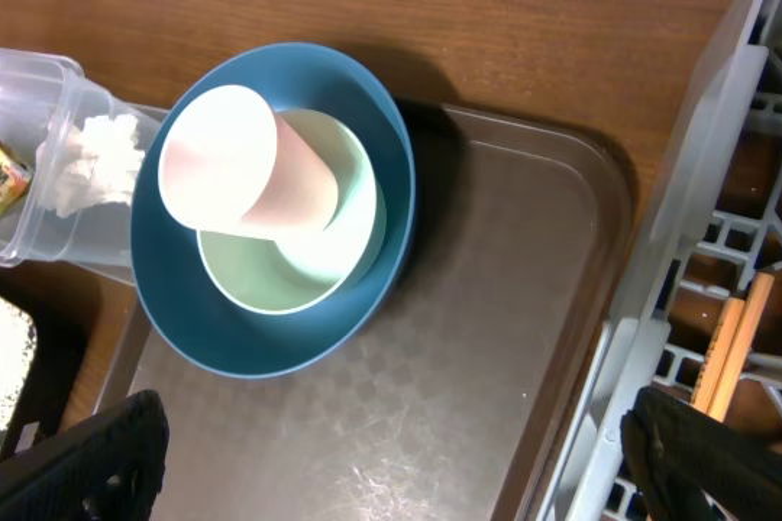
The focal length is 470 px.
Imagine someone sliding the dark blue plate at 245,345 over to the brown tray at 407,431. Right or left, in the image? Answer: right
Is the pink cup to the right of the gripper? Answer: no
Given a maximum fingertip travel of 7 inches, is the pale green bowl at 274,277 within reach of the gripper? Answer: no
